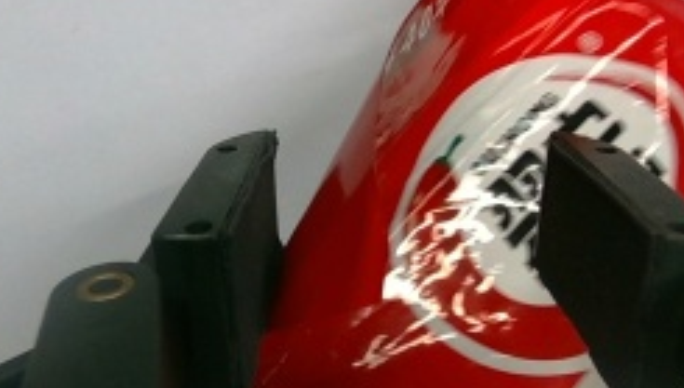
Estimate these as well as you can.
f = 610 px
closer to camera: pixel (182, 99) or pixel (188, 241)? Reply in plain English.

That would be pixel (188, 241).

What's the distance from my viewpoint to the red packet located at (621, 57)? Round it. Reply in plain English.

Close to 14 cm.

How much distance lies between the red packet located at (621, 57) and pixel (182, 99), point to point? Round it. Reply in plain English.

Roughly 10 cm.

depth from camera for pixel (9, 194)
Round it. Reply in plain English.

Roughly 12 cm.

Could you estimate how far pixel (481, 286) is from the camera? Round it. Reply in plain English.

That's 12 cm.

